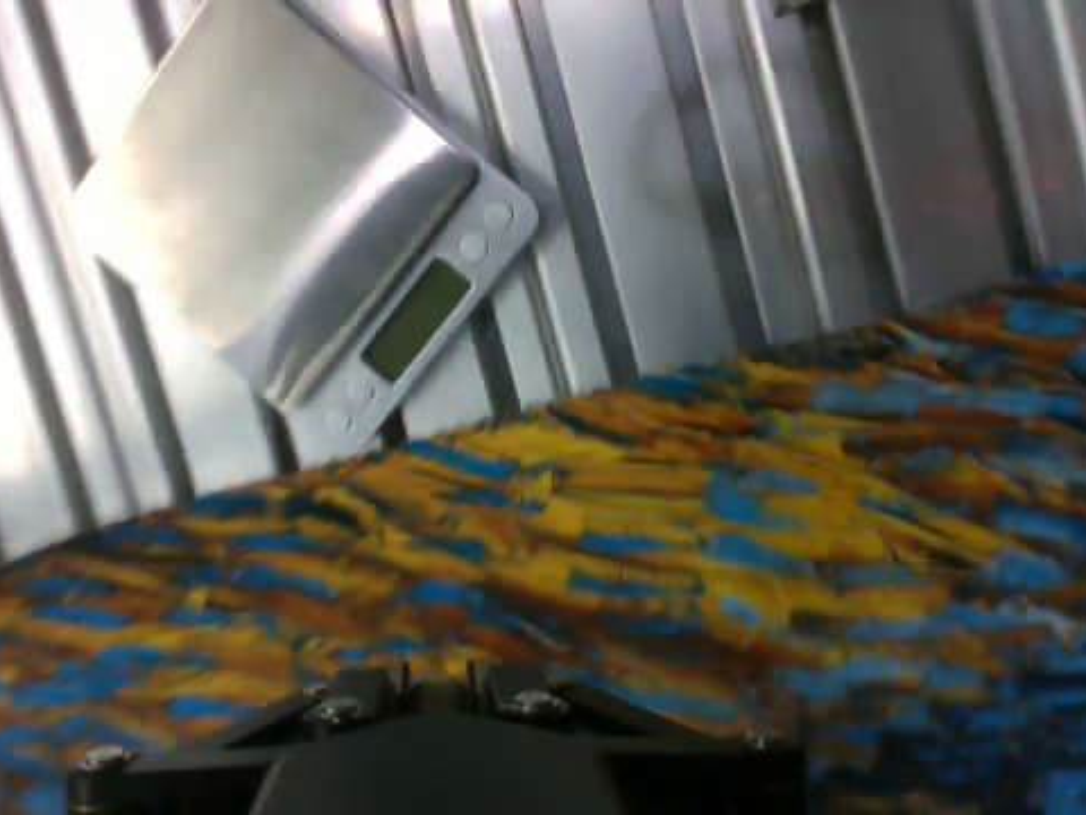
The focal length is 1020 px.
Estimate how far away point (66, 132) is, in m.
0.305
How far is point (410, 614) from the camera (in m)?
0.316
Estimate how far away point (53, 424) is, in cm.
31.8
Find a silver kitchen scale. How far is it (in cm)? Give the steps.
Location: (290, 204)
Endpoints: (142, 95), (446, 342)
Size in the image = √((446 − 142)² + (342 − 95)²) = 392 px
Actual size ≈ 10.9 cm
Distance = focal length × actual size / size in the image = 1020 × 10.9 / 392 = 28.4 cm
